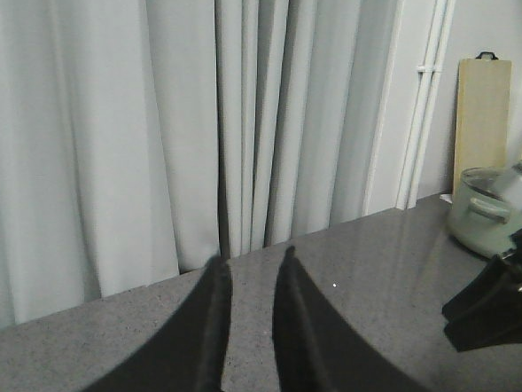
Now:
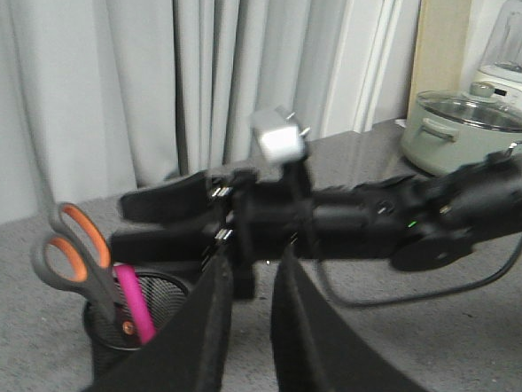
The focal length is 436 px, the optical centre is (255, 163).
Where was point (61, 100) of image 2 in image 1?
[111, 193]
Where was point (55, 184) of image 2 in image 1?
[102, 272]
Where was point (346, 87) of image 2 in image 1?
[386, 165]
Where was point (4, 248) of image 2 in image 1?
[51, 342]
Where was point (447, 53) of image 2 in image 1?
[490, 127]
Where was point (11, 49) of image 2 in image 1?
[70, 148]
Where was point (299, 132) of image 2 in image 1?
moved
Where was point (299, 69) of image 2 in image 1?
[338, 150]
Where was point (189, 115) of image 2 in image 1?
[230, 200]
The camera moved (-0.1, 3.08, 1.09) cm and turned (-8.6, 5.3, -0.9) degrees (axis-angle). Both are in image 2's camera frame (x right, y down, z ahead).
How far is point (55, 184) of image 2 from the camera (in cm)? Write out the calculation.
Match in image 1: (102, 272)
Lens distortion: small
Without the rotation = (102, 272) rotated by (8.6, -5.3, 0.9) degrees = (58, 204)
Parallax in y = 204 − 184 = 20 px
Pixels from centre = 204 − 163 = 41 px
Depth = (focal length × move down − pixels from centre × move ahead) / parallax = (436 × 3.08 − 41 × 1.09) / 20 = (1342.88 − 44.69) / 20 = 1298.19 / 20 = 64.9 cm
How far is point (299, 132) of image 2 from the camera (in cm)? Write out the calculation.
Match in image 1: it moved, so can't triangulate
Depth by eye ≈ 28.1 cm
